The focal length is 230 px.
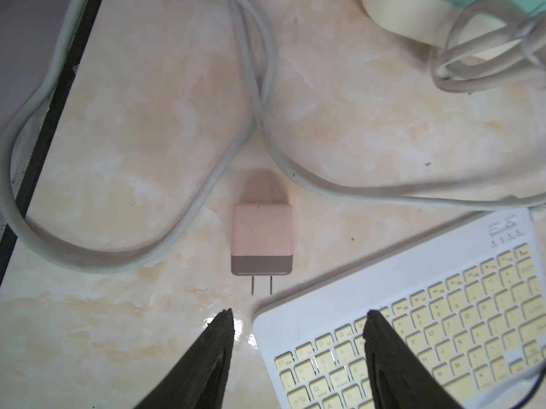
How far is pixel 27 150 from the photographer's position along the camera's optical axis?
6.66 inches

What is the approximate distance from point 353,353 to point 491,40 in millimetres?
205

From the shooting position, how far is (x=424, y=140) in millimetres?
168

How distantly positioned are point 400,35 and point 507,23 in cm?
7.7

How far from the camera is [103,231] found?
17.2 centimetres

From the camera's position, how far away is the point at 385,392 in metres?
0.08

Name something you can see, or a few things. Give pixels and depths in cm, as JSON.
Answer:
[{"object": "adapter", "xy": [261, 240], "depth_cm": 14.8}]

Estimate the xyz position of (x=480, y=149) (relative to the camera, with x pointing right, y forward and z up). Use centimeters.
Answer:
(17.0, 16.9, 4.2)

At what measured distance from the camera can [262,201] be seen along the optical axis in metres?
0.17

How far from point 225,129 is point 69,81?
0.10m

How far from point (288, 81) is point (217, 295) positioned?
157 mm

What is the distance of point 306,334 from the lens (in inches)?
6.98

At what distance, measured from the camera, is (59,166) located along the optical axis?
0.555ft

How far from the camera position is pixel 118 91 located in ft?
0.54

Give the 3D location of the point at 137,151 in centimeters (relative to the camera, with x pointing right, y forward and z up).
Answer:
(-9.2, 16.8, 3.5)
